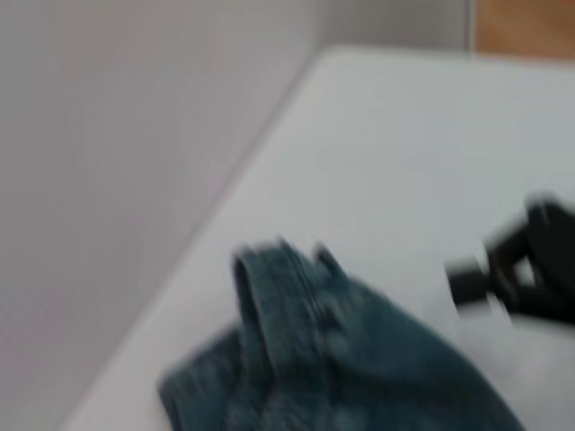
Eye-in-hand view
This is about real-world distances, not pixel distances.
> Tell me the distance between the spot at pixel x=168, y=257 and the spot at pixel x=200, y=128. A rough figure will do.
I'd say 127 mm.
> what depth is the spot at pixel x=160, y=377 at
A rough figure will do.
Roughly 437 mm from the viewpoint.
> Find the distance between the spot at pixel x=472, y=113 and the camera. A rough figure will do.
Looks like 519 mm.
